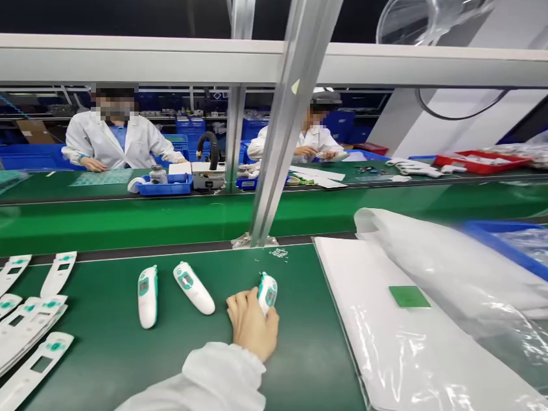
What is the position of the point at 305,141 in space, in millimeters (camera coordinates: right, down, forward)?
(173, -515, 1329)

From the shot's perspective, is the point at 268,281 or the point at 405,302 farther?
the point at 405,302

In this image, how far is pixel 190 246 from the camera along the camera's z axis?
53.8 centimetres

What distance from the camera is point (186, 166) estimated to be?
0.891m

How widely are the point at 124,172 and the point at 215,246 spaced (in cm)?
79.2

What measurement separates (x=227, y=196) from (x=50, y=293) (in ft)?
2.147

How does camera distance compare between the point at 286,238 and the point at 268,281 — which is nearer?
the point at 268,281

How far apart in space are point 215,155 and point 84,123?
0.770m

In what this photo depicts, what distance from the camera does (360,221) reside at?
680 millimetres

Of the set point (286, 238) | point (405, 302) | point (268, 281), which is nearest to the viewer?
point (268, 281)

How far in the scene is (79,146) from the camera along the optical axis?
2.930 feet

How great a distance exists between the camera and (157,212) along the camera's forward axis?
878 millimetres

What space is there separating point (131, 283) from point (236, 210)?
586 mm

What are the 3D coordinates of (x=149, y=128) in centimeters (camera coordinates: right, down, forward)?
(-69.9, -59.5, 103.0)

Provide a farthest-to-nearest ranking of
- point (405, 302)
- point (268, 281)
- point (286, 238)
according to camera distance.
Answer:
point (286, 238) > point (405, 302) > point (268, 281)

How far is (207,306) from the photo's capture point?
0.347m

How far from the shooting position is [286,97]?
0.938ft

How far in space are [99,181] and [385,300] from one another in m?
1.119

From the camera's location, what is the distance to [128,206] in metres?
0.848

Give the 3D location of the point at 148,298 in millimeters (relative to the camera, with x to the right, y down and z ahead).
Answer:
(-226, 232, 327)

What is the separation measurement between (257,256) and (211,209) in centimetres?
46.5

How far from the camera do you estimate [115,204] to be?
82.9cm
